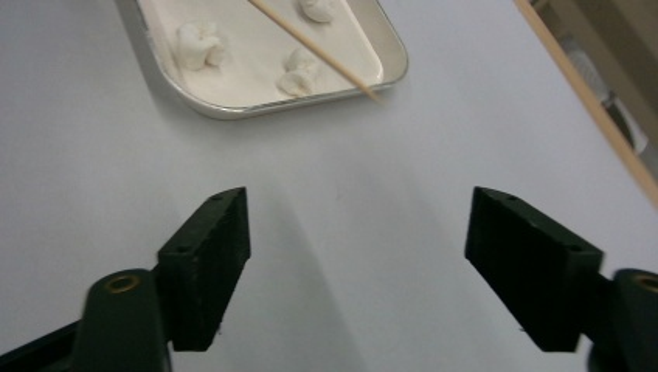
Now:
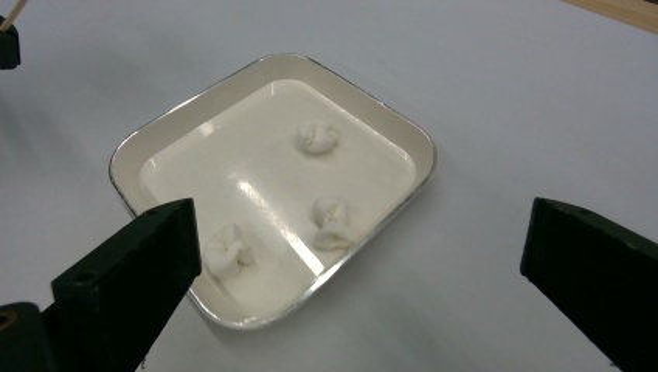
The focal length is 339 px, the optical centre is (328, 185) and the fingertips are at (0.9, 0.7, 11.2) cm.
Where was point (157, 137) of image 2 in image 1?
out of view
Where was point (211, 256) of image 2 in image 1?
[186, 33]
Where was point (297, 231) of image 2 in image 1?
[265, 67]
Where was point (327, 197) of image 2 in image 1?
[307, 51]
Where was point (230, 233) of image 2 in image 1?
[212, 26]
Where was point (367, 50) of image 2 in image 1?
out of view
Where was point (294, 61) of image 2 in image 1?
out of view
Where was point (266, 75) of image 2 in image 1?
out of view
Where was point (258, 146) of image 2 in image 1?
out of view
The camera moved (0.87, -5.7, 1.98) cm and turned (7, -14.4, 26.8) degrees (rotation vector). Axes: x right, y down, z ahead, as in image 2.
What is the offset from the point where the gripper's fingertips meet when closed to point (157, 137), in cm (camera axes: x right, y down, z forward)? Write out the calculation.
Match in image 1: out of view, so can't triangulate
Estimated depth ~ 21.4 cm
Right of the camera = (x - centre x) * depth / focal length = (157 - 328) * 21.4 / 339 = -10.8 cm
Down from the camera = (y - centre y) * depth / focal length = (137 - 185) * 21.4 / 339 = -3.0 cm
From the fingertips = (right, down, depth) - fingertips = (-10.8, -3.0, 21.4) - (0.9, 0.7, 11.2) = (-11.7, -3.7, 10.2) cm
Would the fingertips close on that exact spot? no
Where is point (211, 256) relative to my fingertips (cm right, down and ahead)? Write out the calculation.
Match in image 1: (186, 33)
Lens distortion: small
Without the rotation = (186, 33) rotated by (-7, 14.4, -26.8) degrees = (242, 141)
Shift in y = 141 - 256 = -115 px
Pixels from centre = 141 - 185 = -44 px
Depth = (focal length * move down - pixels from centre * move ahead) / shift = (339 * (-5.7) - (-44) * 1.98) / (-115) = (-1932.3 - (-87.12)) / (-115) = -1845.18 / (-115) = 16.0 cm
Right of the camera = (x - centre x) * depth / focal length = (211 - 328) * 16.0 / 339 = -5.5 cm
Down from the camera = (y - centre y) * depth / focal length = (256 - 185) * 16.0 / 339 = 3.4 cm
From the fingertips = (right, down, depth) - fingertips = (-5.5, 3.4, 16.0) - (0.9, 0.7, 11.2) = (-6.4, 2.7, 4.8) cm
Would the fingertips close on that exact spot? no
